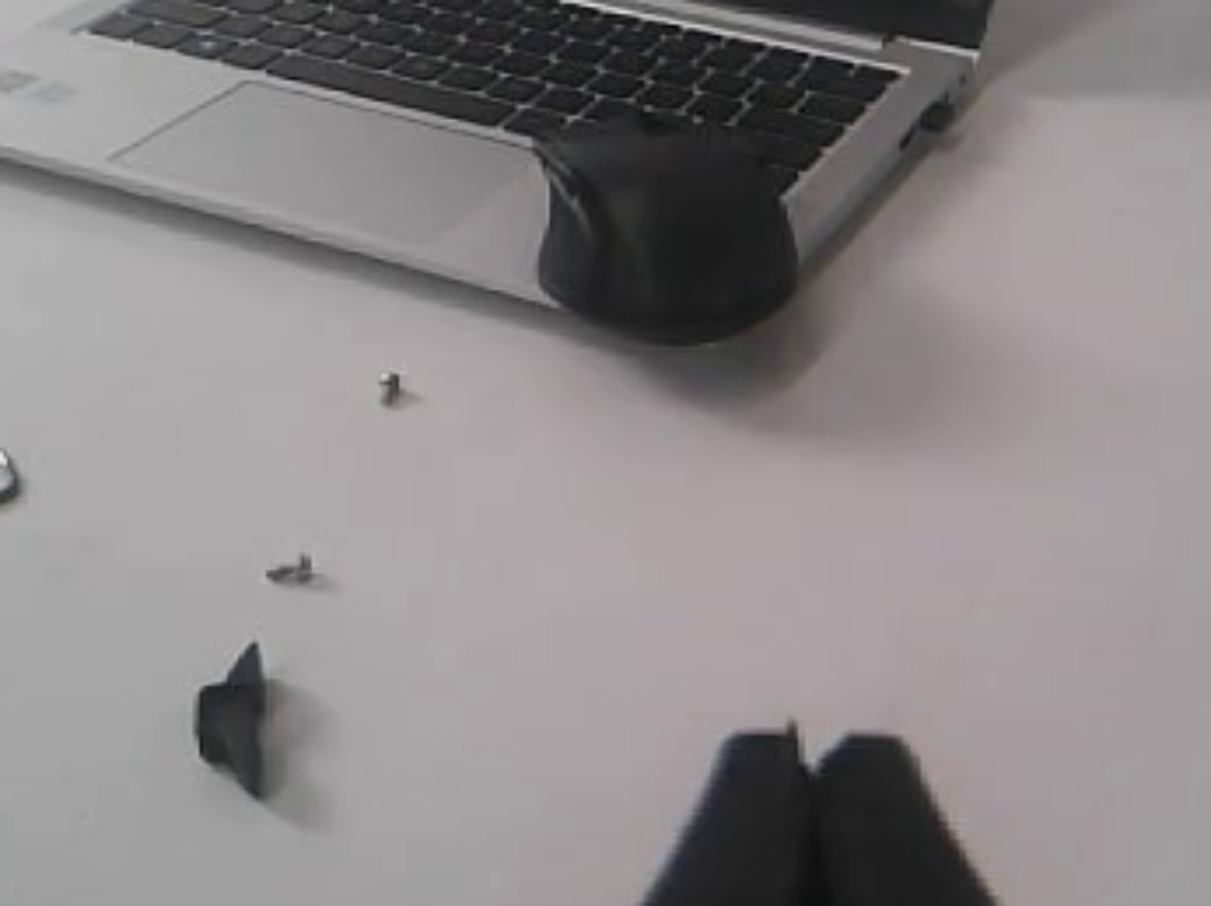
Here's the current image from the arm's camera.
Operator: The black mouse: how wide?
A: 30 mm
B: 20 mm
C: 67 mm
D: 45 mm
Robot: C
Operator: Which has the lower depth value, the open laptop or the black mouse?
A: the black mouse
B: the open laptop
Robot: A
